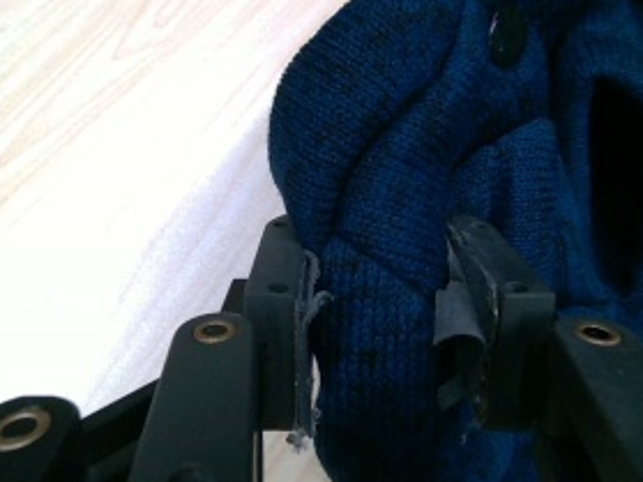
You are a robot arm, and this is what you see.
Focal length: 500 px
Question: Which is at a greater distance from the camera, the small dark button at (505, 28) or the point at (245, 386)?
Answer: The small dark button at (505, 28).

Question: What's the z-distance of the wool at (386, 333) from the camera? (Unit: centimetres)
Answer: Approximately 8.5 cm.

Question: How much farther than the point at (522, 12) is the point at (8, 95) from the camera? (Unit: centimetres)
Answer: Approximately 12.9 cm.

